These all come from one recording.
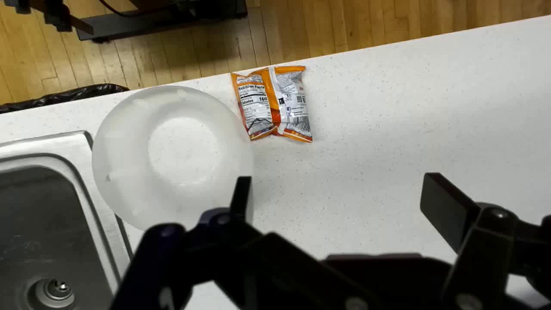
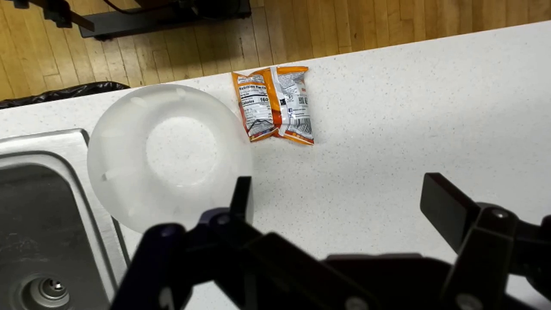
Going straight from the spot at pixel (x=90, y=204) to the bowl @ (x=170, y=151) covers 14.2 centimetres.
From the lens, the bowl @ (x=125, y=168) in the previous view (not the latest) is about 46.0 centimetres away.
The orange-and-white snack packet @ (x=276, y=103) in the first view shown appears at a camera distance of 45.5 centimetres.
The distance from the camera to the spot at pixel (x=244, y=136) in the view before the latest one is 43.0 centimetres.
